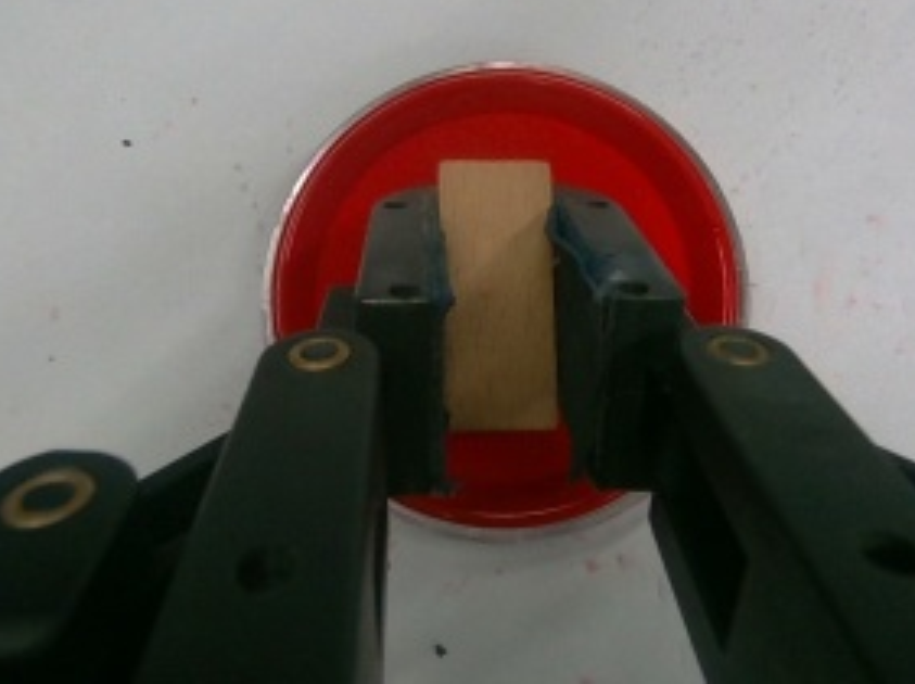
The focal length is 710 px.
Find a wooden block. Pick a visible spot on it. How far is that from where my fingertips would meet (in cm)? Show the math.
Where the fingertips would meet: pixel (484, 262), depth ≈ 10.8 cm
Wooden block: pixel (493, 190), depth ≈ 10.2 cm
Ahead = object depth - fingertip depth = 10.2 - 10.8 = -0.6 cm
Right of the fingertips ≈ 0.1 cm
Down from the fingertips ≈ -1.0 cm
Straight-line distance = √(ahead² + right² + down²) = √((-0.6)² + 0.1² + (-1.0)²) = 1.2 cm
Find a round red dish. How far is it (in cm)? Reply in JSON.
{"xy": [490, 112], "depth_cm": 12.4}
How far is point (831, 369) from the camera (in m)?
0.124
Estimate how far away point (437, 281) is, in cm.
8.5
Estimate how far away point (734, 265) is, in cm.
11.3
